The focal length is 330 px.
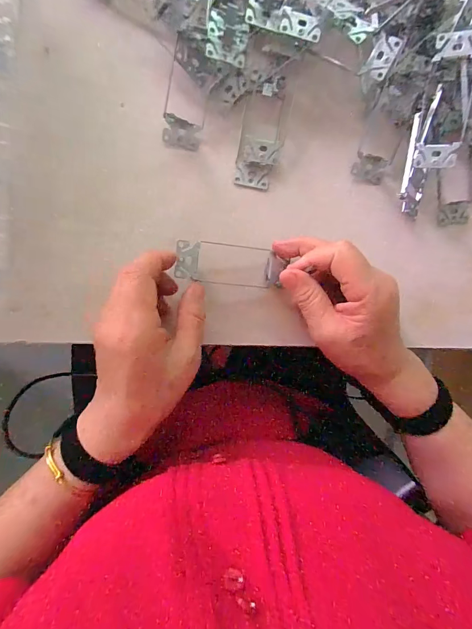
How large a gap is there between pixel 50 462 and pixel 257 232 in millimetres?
268

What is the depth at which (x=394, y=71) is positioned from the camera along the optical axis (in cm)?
29.8

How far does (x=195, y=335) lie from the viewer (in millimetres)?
269

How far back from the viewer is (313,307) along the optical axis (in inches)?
10.66

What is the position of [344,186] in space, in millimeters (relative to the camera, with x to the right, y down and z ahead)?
(103, -122, 315)

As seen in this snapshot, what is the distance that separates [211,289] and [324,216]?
0.130m

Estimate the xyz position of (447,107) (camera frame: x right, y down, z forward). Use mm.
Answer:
(202, -197, 316)

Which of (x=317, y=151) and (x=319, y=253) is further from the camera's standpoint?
(x=317, y=151)

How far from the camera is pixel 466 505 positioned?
28.5 centimetres

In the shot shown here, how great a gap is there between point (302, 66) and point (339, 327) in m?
0.244

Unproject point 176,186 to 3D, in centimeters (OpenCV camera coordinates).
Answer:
(-5.6, -12.1, 31.4)

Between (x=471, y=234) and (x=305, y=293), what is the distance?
0.200 meters

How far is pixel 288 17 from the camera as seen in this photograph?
268 mm

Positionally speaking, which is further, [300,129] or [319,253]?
[300,129]

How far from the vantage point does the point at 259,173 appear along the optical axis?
0.312m

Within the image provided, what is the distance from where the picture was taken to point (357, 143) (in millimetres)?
310

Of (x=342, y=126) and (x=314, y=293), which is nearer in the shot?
(x=314, y=293)

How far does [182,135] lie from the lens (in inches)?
11.84

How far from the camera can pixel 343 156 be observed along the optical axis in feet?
1.026

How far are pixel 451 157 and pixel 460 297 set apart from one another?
5.31 inches

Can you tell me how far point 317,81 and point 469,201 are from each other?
18.8 centimetres
